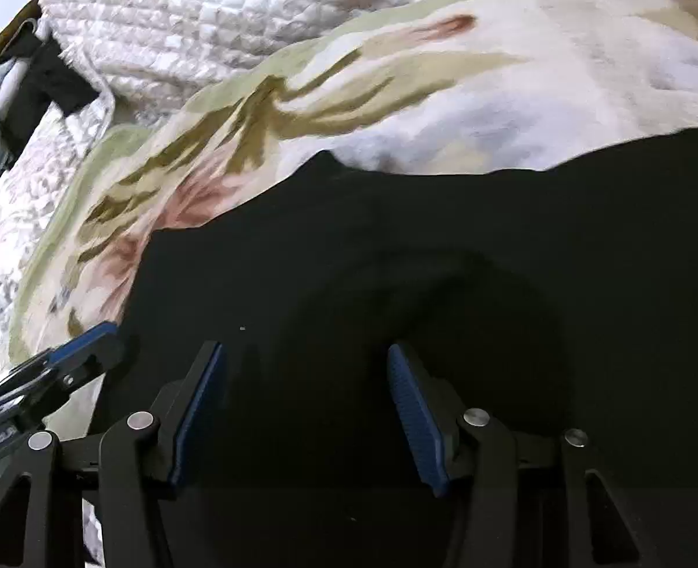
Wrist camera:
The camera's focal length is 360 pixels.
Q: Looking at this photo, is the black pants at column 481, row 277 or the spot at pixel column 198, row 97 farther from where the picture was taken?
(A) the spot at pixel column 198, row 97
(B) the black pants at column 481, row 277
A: (A)
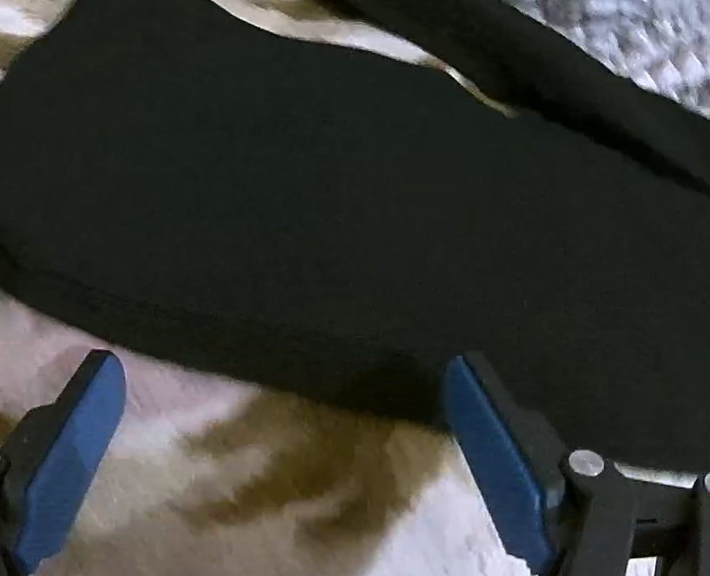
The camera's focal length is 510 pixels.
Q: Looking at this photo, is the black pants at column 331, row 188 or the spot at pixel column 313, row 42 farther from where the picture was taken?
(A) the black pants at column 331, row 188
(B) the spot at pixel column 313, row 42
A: (B)
